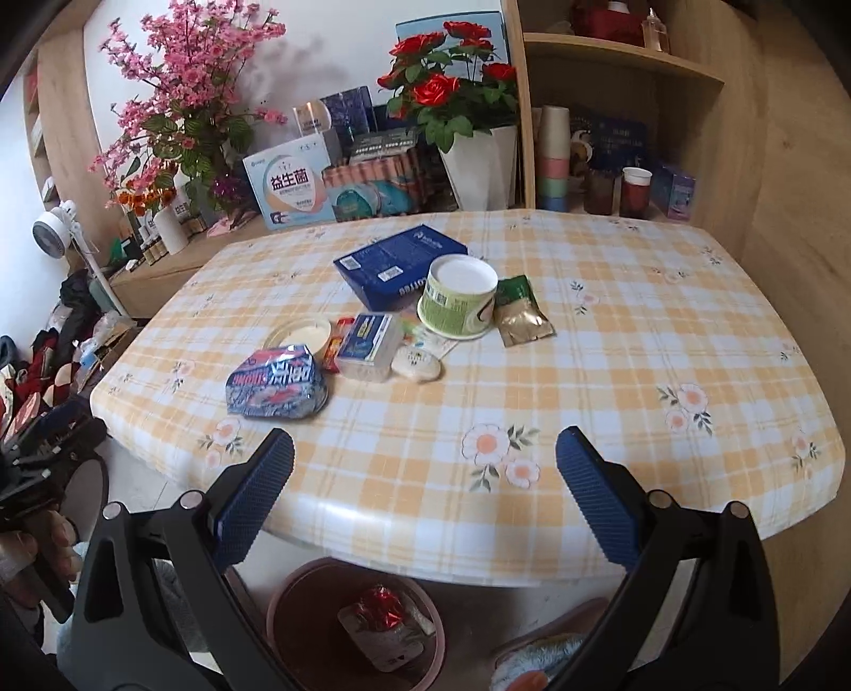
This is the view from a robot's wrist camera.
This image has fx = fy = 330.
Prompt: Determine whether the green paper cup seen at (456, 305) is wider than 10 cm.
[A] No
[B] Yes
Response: [A] No

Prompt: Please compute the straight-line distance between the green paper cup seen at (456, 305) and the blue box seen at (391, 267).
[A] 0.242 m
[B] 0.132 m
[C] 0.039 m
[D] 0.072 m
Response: [B] 0.132 m

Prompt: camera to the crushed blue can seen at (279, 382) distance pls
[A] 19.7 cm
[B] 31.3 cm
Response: [B] 31.3 cm

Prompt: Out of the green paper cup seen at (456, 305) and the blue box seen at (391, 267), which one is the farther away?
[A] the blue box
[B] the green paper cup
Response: [A] the blue box

